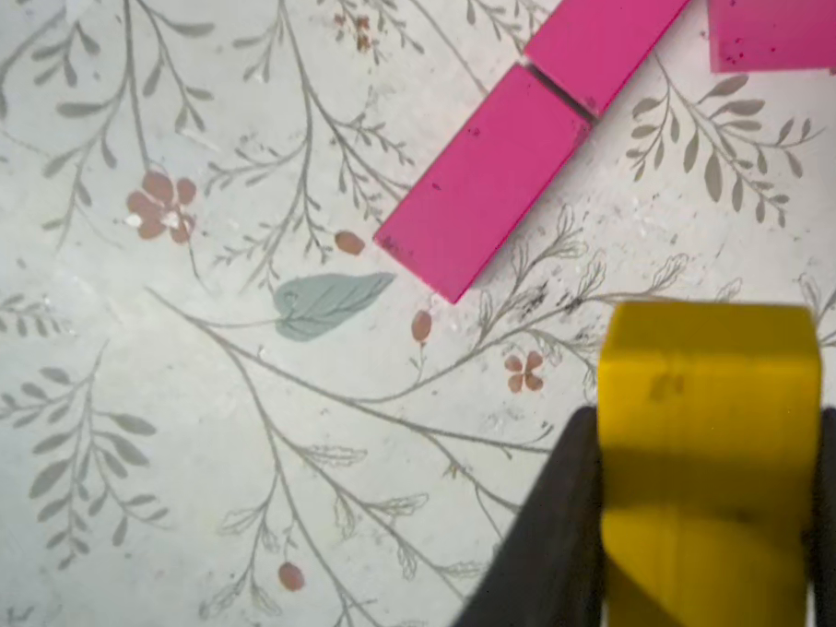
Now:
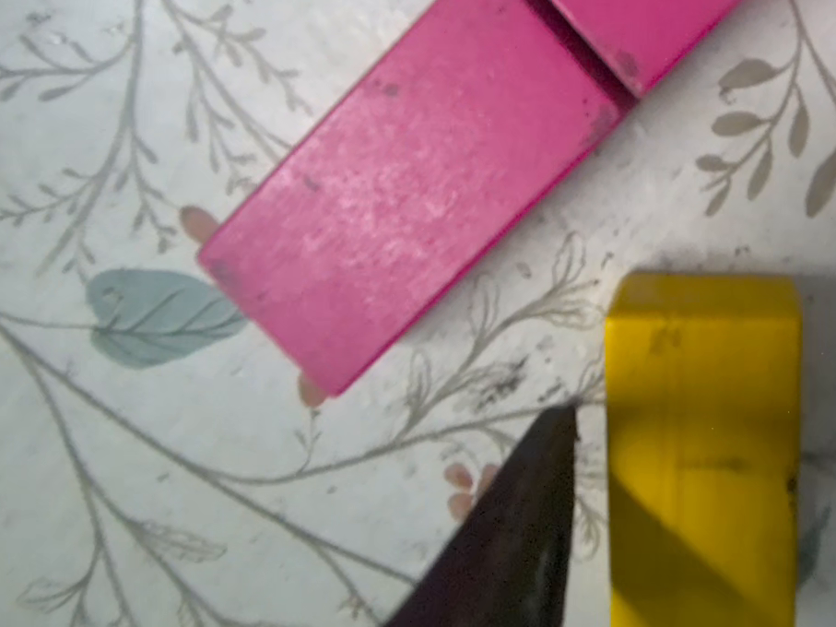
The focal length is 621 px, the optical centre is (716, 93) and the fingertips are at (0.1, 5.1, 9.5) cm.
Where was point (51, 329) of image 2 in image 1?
[248, 327]
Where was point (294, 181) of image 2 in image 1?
[428, 188]
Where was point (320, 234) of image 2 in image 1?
[441, 216]
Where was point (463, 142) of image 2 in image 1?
[514, 154]
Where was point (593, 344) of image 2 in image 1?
[582, 266]
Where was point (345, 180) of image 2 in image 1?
[455, 183]
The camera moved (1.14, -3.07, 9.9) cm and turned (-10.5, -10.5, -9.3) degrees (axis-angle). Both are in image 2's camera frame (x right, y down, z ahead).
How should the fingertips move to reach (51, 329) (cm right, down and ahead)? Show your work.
In image 1: (248, 327)
Lens distortion: small
Without the rotation = (248, 327) rotated by (10.5, 10.5, 9.3) degrees = (402, 129)
Shift in x = 402 - 51 = 351 px
Pixels from centre = 402 - 716 = -314 px
Depth = (focal length · move right - pixels from centre · move ahead) / shift = (621 · 1.14 - (-314) · 9.9) / 351 = (707.94 - (-3108.6)) / 351 = 3816.54 / 351 = 10.9 cm
Right of the camera ≈ -11.7 cm
Down from the camera ≈ 3.9 cm
Offset = (right, down, depth) - fingertips = (-11.7, 3.9, 10.9) - (0.1, 5.1, 9.5) = (-11.8, -1.2, 1.4) cm
Is that point where the fingertips would close? no
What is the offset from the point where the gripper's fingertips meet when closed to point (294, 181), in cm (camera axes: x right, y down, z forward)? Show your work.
In image 1: (428, 188)
Lens distortion: small
Without the rotation = (428, 188) rotated by (10.5, 10.5, 9.3) degrees = (556, 36)
Shift in x = 556 - 294 = 262 px
Pixels from centre = 556 - 716 = -160 px
Depth = (focal length · move right - pixels from centre · move ahead) / shift = (621 · 1.14 - (-160) · 9.9) / 262 = (707.94 - (-1584)) / 262 = 2291.94 / 262 = 8.7 cm
Right of the camera = (x - centre x) · depth / focal length = (294 - 716) · 8.7 / 621 = -5.9 cm
Down from the camera = (y - centre y) · depth / focal length = (181 - 93) · 8.7 / 621 = 1.2 cm
Offset = (right, down, depth) - fingertips = (-5.9, 1.2, 8.7) - (0.1, 5.1, 9.5) = (-6.0, -3.9, -0.8) cm
Is that point where the fingertips would close? no
